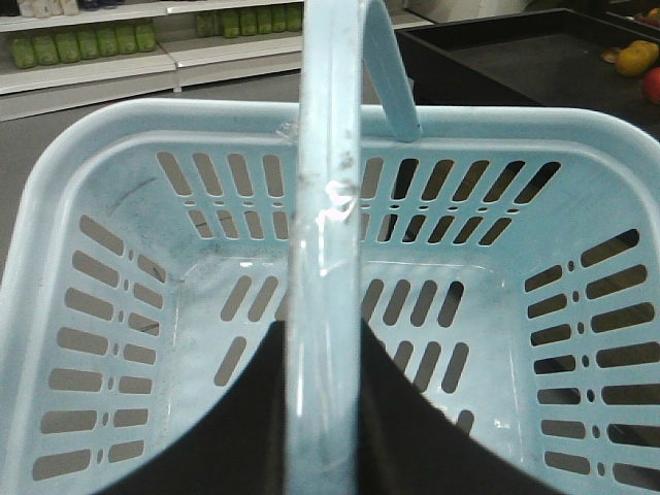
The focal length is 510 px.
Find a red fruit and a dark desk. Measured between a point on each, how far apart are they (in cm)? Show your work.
Red fruit: at (652, 83), depth ≈ 128.8 cm
Dark desk: at (495, 61), depth ≈ 147.4 cm
Difference in the image plane ≈ 34.8 cm
Depth difference = 147.4 - 128.8 = 18.6 cm
Distance = √(difference in the image plane² + depth difference²) = √(34.8² + 18.6²) = 39.5 cm
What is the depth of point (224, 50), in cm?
293.1
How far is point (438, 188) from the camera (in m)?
0.275
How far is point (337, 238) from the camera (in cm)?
9.8
